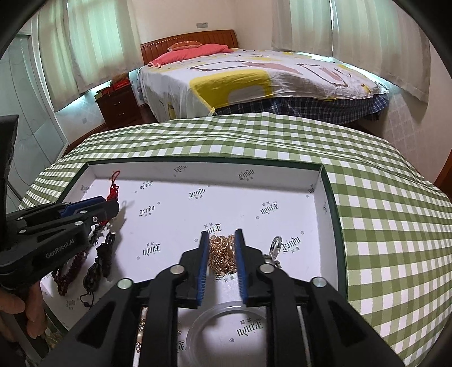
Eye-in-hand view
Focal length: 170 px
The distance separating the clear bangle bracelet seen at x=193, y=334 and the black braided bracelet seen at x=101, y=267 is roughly 108 millimeters.
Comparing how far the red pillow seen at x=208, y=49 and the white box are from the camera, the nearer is the white box.
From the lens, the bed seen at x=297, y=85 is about 417 millimeters away.
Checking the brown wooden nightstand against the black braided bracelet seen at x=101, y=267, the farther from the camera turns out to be the brown wooden nightstand.
